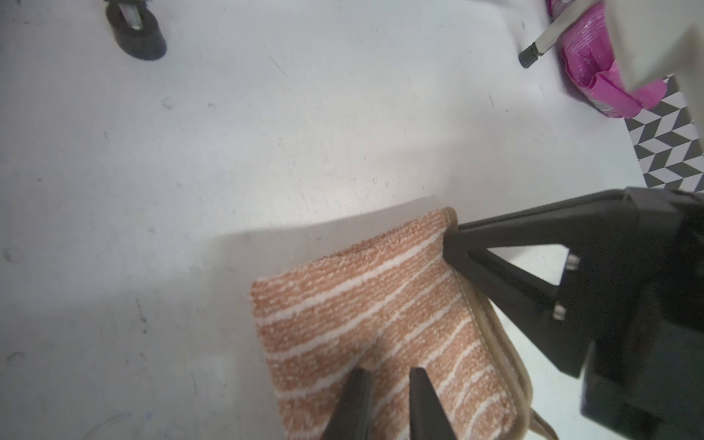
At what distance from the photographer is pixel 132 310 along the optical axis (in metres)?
0.092

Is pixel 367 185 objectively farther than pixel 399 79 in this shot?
No

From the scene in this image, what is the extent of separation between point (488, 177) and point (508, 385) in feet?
0.461

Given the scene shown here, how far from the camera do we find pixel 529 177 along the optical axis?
0.236 m

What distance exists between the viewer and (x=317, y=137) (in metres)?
0.140

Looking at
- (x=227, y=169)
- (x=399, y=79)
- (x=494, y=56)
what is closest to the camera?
(x=227, y=169)

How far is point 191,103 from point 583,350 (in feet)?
0.625

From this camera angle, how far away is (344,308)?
10.2 centimetres

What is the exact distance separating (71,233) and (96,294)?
22 millimetres

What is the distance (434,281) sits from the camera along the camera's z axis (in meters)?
0.138

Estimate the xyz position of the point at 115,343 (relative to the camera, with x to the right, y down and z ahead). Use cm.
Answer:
(-8.8, 4.0, 8.8)

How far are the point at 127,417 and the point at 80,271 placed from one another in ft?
0.167

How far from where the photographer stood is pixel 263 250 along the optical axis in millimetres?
116

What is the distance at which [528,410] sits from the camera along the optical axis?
5.45 inches

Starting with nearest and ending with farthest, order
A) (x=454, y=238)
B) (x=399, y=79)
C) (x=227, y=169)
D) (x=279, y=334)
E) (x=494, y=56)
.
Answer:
1. (x=279, y=334)
2. (x=227, y=169)
3. (x=454, y=238)
4. (x=399, y=79)
5. (x=494, y=56)

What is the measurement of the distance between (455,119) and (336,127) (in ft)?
0.354

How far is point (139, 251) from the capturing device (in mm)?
96

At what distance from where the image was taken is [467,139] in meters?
0.202

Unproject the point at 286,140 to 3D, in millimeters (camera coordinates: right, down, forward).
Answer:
(-39, -42, 131)

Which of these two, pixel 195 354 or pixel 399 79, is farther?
pixel 399 79

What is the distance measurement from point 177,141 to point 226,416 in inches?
4.33

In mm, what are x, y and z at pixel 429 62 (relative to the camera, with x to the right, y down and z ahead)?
(56, -123, 198)

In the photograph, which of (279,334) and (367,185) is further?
(367,185)
